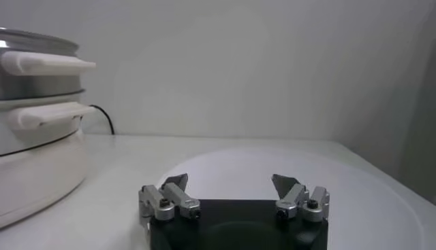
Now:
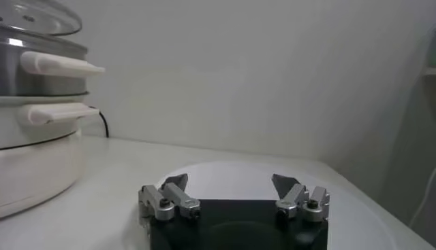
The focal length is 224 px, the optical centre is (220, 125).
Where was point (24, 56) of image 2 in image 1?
[5, 56]
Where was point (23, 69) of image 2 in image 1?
[6, 71]
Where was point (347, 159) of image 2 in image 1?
[361, 136]
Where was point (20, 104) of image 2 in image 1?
[9, 108]
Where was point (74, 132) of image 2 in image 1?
[74, 132]
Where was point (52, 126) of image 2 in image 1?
[48, 128]
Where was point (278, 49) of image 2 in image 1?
[279, 27]
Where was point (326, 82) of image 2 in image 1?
[334, 57]
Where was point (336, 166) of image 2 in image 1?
[349, 145]
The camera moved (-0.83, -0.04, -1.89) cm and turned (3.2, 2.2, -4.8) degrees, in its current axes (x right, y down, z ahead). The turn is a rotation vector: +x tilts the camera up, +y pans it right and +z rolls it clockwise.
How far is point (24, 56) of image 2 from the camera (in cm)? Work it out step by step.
Match in image 1: (5, 56)
Lens distortion: small
With the camera's turn undone = (5, 56) rotated by (-3.2, -2.2, 4.8) degrees = (-2, 49)
Shift in x = -2 - 24 = -26 px
Pixels from centre = -2 - 220 = -222 px
Depth = (focal length * move right - pixels from centre * move ahead) / shift = (224 * (-0.83) - (-222) * (-1.89)) / (-26) = (-185.92 - 419.58) / (-26) = -605.5 / (-26) = 23.3 cm
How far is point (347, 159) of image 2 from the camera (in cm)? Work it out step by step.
Match in image 1: (361, 136)
Lens distortion: small
With the camera's turn undone = (361, 136) rotated by (-3.2, -2.2, 4.8) degrees = (348, 159)
Shift in x = 348 - 347 = 1 px, too small to triangulate
Depth by eye ~ 62.6 cm
